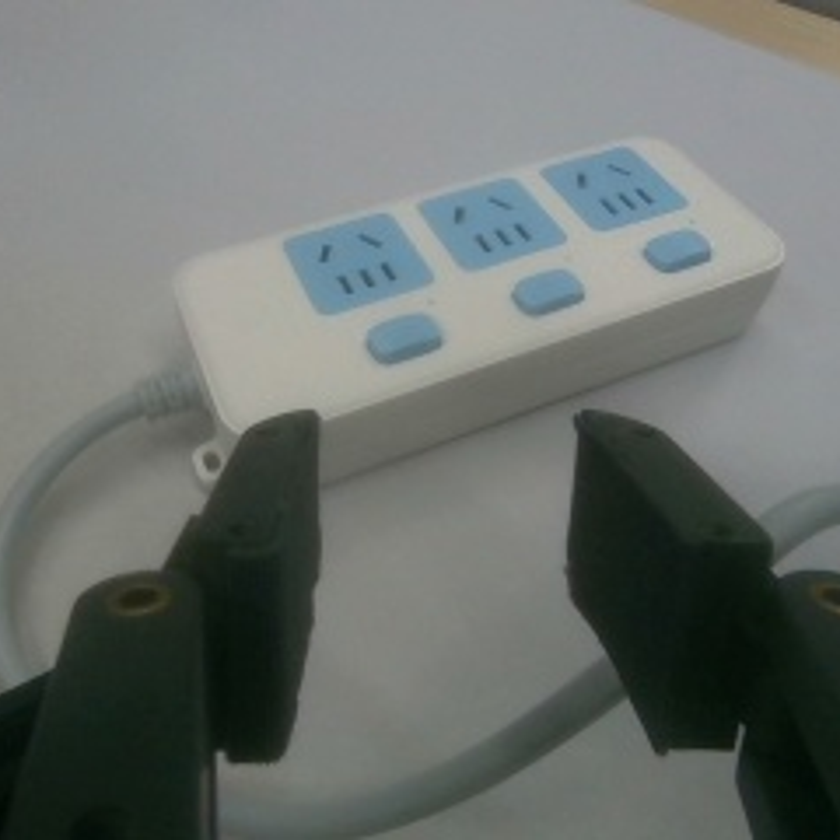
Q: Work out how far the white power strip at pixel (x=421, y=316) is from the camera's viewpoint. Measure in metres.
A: 0.20
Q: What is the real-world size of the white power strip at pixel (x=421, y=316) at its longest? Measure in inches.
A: 7
